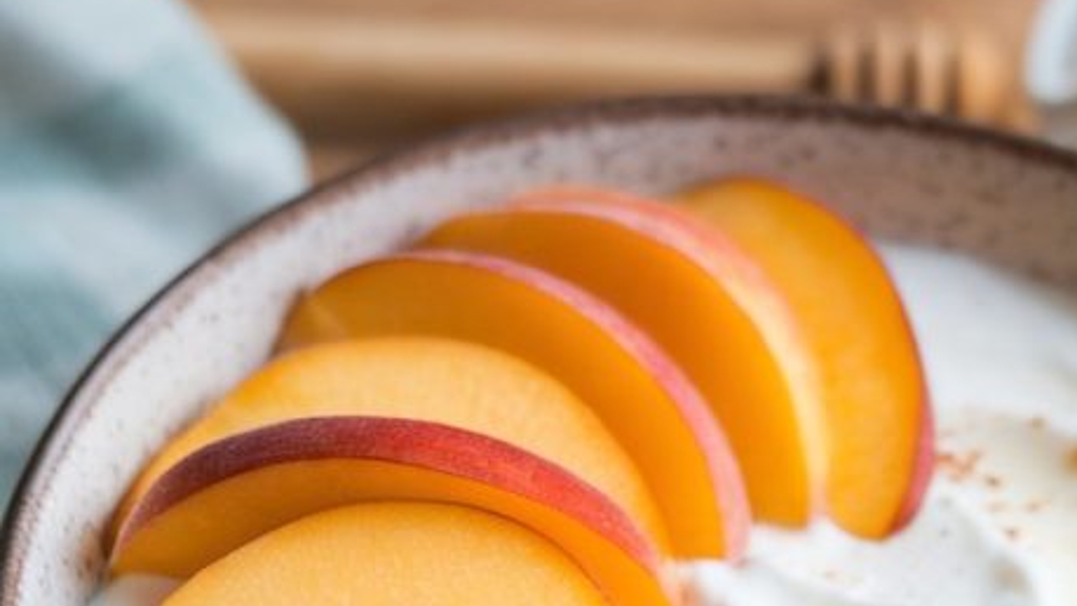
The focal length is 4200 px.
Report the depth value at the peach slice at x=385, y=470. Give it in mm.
459
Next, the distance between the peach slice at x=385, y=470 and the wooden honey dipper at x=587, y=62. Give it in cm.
13.9
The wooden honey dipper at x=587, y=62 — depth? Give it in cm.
58.2
